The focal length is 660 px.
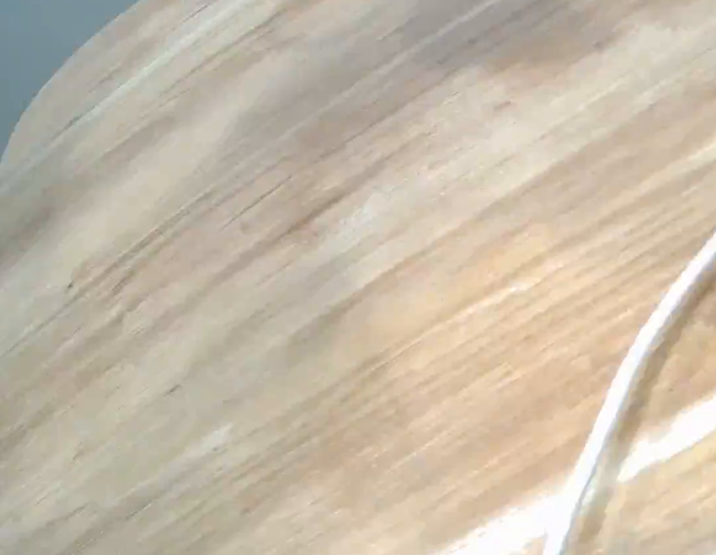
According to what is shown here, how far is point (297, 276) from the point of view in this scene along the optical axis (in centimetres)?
22.1

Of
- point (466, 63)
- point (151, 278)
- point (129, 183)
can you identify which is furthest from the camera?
point (129, 183)

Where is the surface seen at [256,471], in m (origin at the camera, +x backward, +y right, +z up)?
(-0.181, -0.029, -0.051)

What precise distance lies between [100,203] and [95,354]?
10.0cm

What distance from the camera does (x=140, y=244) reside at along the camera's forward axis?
0.288m

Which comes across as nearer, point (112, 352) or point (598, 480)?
point (598, 480)

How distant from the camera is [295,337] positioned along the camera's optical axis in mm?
205

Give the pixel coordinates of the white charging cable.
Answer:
(670, 304)

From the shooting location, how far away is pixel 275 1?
373 millimetres

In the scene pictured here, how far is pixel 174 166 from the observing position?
1.031 ft

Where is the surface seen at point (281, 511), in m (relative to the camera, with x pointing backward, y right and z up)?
(-0.168, -0.022, -0.059)

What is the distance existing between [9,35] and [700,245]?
1759mm

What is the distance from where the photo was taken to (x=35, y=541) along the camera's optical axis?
218 millimetres

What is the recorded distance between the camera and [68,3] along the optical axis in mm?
1558

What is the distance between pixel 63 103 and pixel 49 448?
291mm

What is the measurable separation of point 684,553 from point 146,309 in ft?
0.683

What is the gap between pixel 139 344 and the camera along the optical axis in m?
0.247

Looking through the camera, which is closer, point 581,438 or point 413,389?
point 581,438
